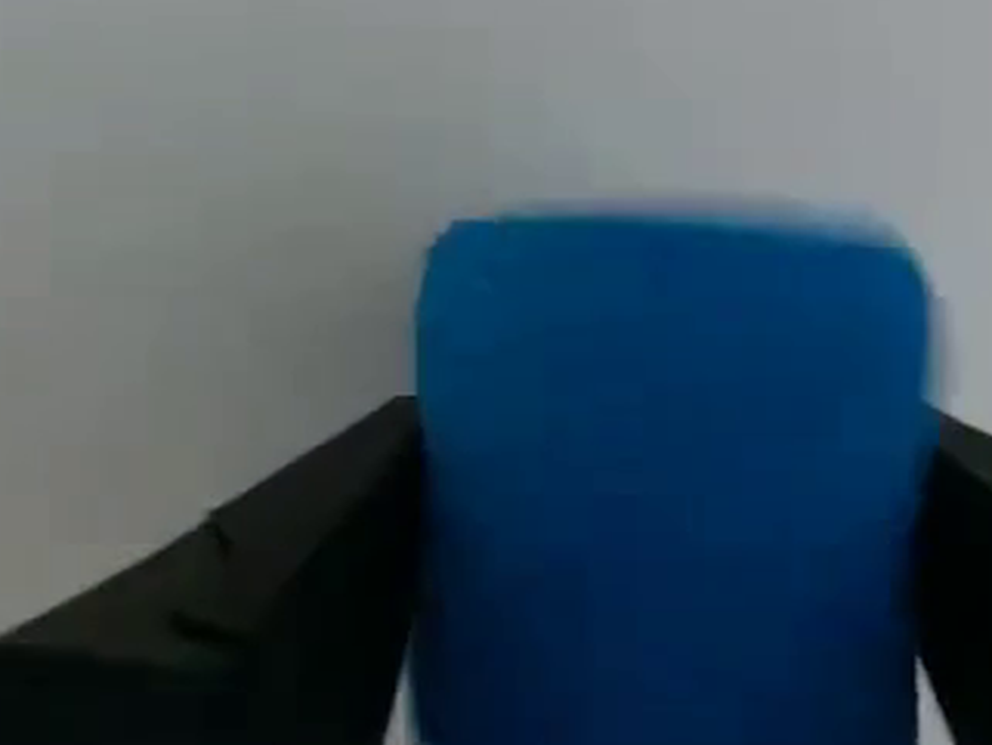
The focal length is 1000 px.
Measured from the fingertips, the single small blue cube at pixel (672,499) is 2.7 centimeters away.
